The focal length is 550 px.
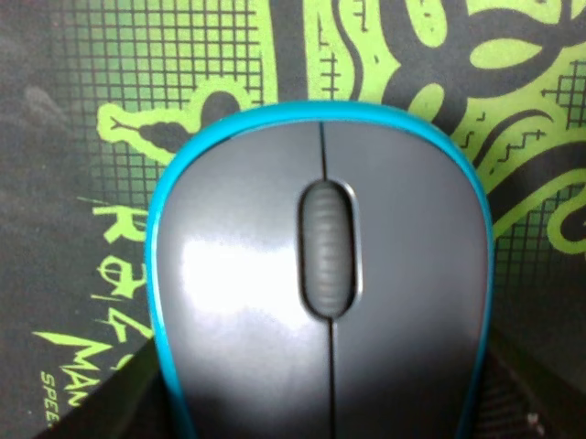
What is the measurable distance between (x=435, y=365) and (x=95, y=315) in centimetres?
11.3

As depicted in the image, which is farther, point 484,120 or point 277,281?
point 484,120

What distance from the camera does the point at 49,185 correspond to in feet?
0.504

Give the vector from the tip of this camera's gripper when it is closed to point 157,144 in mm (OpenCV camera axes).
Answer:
(-41, -51, 26)

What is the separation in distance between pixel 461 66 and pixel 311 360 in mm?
95

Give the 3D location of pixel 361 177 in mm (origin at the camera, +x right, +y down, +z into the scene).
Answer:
(9, -7, 82)

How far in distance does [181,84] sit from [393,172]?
3.23 inches

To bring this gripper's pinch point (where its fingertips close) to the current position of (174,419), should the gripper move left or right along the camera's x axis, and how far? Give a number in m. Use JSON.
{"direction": "left", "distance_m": 0.022}

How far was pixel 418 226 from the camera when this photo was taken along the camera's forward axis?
82 millimetres

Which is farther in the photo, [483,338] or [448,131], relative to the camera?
[448,131]

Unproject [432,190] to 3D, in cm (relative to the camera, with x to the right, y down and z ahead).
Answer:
(2.0, -0.5, 8.4)

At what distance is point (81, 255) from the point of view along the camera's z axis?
0.159 metres

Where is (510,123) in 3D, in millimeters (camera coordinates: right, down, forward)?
(55, -26, 146)

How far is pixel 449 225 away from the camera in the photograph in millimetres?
84

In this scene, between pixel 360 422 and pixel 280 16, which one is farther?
pixel 280 16

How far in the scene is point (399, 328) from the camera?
3.23 inches

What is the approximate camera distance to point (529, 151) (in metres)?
0.148

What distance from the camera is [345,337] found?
8.1 cm

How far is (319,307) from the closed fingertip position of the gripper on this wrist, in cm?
4.6

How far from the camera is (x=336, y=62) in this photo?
143mm

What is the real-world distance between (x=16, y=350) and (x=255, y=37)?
4.55 inches

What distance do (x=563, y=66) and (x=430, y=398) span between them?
10.0cm

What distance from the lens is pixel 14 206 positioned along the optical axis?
15.6 centimetres

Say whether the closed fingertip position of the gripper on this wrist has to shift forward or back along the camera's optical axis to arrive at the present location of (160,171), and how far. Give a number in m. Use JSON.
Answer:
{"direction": "forward", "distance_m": 0.028}

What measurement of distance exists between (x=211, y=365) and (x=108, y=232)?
0.087 m
